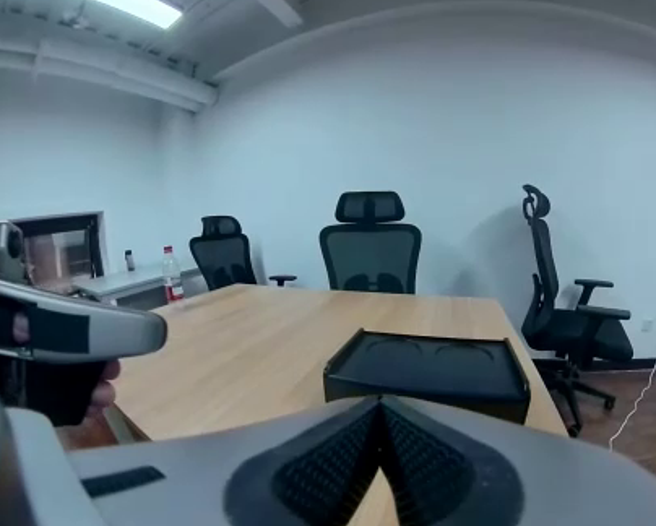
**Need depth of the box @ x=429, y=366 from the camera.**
29 cm

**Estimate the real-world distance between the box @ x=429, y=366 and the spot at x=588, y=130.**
187 cm

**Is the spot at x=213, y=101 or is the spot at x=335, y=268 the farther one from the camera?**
the spot at x=213, y=101

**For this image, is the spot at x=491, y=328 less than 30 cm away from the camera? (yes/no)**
no

